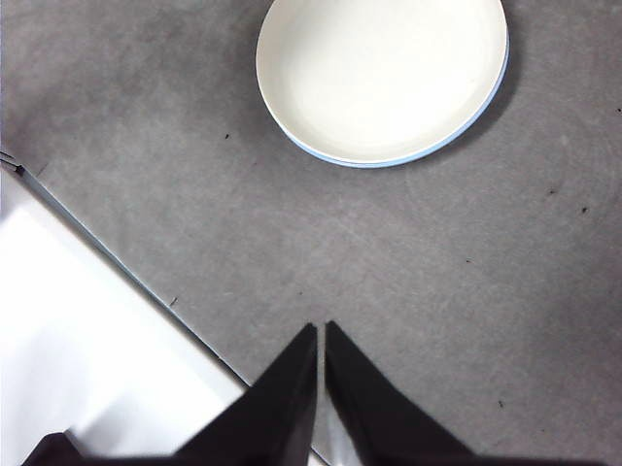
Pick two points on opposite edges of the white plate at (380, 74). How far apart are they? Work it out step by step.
Actual size ≈ 19.5 cm
Edge pixels: (259, 84), (500, 84)
Size in the image = 500 - 259 = 241 px
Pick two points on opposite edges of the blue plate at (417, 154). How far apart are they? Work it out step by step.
Actual size ≈ 19.6 cm
Edge pixels: (258, 84), (501, 84)
Size in the image = 501 - 258 = 243 px
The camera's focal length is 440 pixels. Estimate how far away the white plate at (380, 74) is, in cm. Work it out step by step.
Distance = focal length · actual size / size in the image = 440 · 19.5 / 241 = 35.6 cm
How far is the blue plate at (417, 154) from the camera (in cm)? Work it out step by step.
Distance = focal length · actual size / size in the image = 440 · 19.6 / 243 = 35.5 cm
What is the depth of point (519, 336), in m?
0.301
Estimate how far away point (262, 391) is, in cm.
8.4
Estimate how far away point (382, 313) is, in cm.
32.8
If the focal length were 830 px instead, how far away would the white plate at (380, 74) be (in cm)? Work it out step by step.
Distance = focal length · actual size / size in the image = 830 · 19.5 / 241 = 67.2 cm
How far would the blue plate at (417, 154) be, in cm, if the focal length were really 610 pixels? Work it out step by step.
Distance = focal length · actual size / size in the image = 610 · 19.6 / 243 = 49.2 cm
